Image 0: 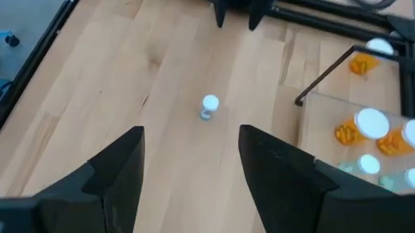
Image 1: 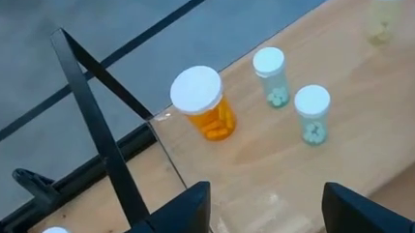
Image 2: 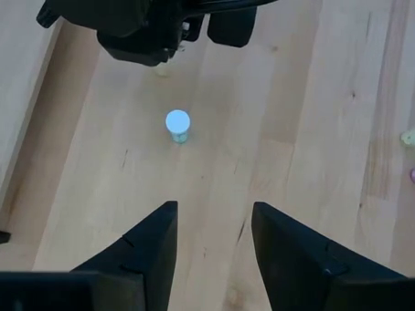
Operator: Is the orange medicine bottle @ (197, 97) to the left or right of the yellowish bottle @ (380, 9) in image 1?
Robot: Left.
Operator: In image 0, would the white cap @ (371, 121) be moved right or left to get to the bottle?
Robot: Left.
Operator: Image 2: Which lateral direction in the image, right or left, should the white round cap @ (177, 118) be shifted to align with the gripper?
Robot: Right.
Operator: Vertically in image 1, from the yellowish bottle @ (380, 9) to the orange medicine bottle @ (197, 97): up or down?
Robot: Down.
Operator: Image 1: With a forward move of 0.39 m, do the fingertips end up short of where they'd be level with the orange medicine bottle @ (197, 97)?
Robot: Nope.
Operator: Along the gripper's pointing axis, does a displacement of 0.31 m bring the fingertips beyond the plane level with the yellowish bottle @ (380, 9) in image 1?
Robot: Yep.
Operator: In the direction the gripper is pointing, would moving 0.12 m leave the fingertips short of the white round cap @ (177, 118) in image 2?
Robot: Yep.
